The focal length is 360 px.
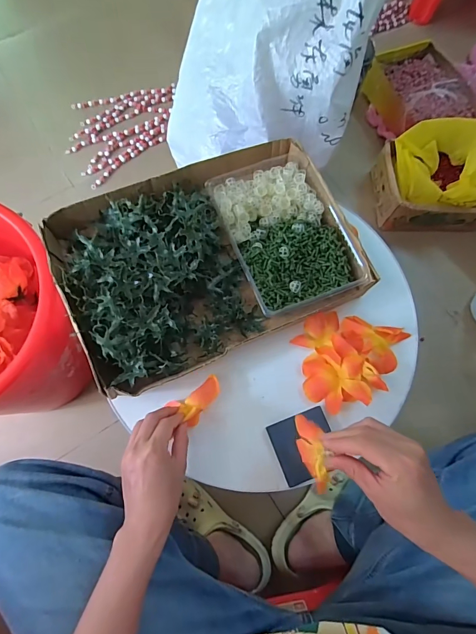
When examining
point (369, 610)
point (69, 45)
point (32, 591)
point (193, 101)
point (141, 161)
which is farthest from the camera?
point (69, 45)

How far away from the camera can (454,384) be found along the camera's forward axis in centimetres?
86.5

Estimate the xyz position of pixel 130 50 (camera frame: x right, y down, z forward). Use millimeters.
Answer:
(-324, -807, 1092)

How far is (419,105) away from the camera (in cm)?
93.2

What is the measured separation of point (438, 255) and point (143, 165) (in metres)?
0.81

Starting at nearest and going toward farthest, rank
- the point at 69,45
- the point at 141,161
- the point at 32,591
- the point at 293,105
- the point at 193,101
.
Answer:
the point at 32,591, the point at 293,105, the point at 193,101, the point at 141,161, the point at 69,45

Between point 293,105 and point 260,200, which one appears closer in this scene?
point 260,200

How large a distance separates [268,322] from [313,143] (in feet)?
1.55

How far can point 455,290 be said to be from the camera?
90.0 centimetres

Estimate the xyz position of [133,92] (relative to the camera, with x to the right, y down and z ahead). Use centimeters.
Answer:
(-30.5, -65.4, 105.1)

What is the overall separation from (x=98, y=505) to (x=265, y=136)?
0.71m

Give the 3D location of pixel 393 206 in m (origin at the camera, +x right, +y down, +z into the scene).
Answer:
(0.377, -0.268, 0.875)

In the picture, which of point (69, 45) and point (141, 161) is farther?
point (69, 45)

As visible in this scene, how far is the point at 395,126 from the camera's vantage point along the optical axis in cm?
102.2

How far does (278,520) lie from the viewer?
0.73 meters

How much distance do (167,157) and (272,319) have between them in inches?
26.49

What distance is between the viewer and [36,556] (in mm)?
383

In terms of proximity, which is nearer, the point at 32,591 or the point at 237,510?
the point at 32,591

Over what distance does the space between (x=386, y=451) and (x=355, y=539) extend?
0.34 metres

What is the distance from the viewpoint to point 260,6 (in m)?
0.62

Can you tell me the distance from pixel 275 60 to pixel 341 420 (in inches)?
25.15

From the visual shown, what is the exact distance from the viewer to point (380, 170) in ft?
3.00

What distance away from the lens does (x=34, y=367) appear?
0.53m
